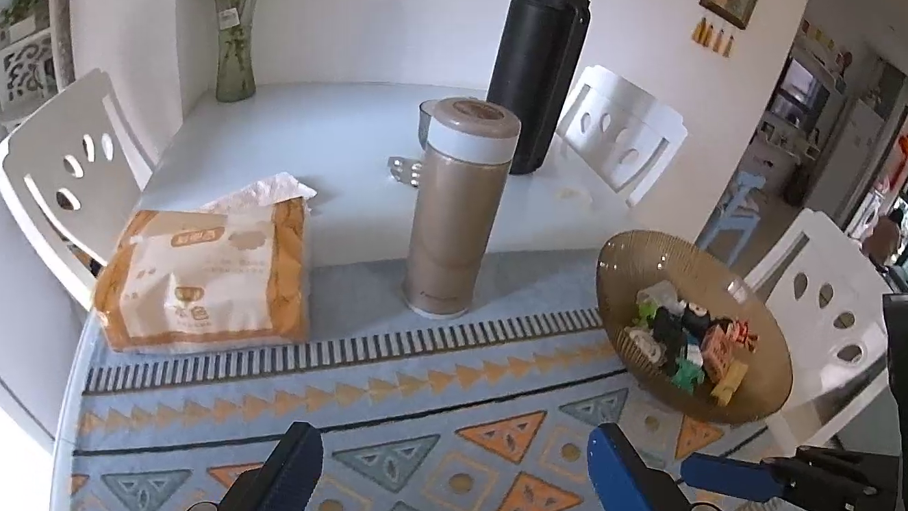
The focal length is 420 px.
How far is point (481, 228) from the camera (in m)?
0.345
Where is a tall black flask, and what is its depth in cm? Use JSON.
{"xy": [539, 57], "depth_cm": 50.1}
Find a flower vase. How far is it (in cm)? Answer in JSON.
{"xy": [234, 44], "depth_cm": 65.1}
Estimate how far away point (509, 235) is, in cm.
52.9
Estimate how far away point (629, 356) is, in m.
0.348
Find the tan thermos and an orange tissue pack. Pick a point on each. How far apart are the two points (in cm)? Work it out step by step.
Tan thermos: pixel (456, 209), depth ~ 32.0 cm
Orange tissue pack: pixel (209, 279), depth ~ 29.6 cm
Difference in the image plane ~ 20.3 cm
Depth difference = 32.0 - 29.6 = 2.4 cm
Distance = sqrt(difference in the image plane**2 + depth difference**2) = sqrt(20.3**2 + 2.4**2) = 20.4 cm
